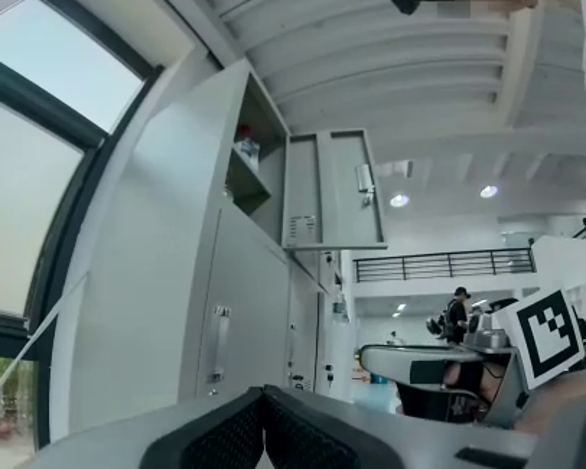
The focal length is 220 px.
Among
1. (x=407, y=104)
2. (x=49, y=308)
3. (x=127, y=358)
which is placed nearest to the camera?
(x=127, y=358)

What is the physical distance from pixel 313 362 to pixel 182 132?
0.783 m

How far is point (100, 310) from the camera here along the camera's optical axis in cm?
31.3

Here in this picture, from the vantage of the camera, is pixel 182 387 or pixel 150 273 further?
pixel 150 273

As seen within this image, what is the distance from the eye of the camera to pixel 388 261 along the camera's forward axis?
6585mm

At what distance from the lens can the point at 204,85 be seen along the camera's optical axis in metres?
0.547

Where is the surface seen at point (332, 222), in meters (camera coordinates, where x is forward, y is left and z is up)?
(0.570, -0.101, 0.030)

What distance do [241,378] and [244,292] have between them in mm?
147

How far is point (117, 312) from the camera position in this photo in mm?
284

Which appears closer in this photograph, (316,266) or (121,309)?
(121,309)

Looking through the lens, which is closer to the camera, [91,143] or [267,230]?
[267,230]

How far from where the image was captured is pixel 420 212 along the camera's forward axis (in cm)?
647.7

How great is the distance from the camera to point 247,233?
1.277 ft

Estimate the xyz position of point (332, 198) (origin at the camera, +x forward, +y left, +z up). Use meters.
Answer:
(0.604, -0.107, 0.098)

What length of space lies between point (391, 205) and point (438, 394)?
750.7 cm

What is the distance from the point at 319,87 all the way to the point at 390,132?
66.7 cm

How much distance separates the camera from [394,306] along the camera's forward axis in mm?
6414

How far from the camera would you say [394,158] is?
184.3cm

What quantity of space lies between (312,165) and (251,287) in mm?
452

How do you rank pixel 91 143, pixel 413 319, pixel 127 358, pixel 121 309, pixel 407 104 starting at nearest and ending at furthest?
pixel 127 358
pixel 121 309
pixel 91 143
pixel 407 104
pixel 413 319

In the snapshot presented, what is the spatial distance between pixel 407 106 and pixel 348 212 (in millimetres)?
1675

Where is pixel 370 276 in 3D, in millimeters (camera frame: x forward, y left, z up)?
(6615, -2398, -1224)

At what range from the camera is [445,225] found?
605.6cm
